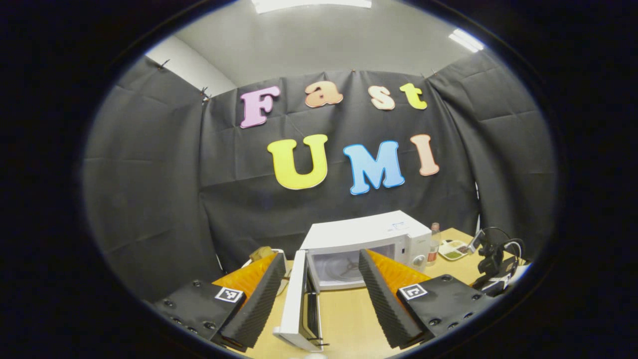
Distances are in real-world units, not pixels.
Checking: how far is the point at (273, 265) from the point at (407, 143)? 111.7 cm.
Along the viewing direction, how far away is the point at (185, 214)? 63.7 cm.
Camera distance of the point at (407, 143)? 93.9 cm.
Measure the straight-line distance from the point at (379, 74) to the point at (401, 258). 150.2 cm.
Checking: how far is the point at (379, 74) from my camera right now? 101.2 cm.
Out of the point at (401, 258) and the point at (244, 193), which is closer in? The point at (401, 258).
Find the depth of the point at (273, 265). 11.3 cm.
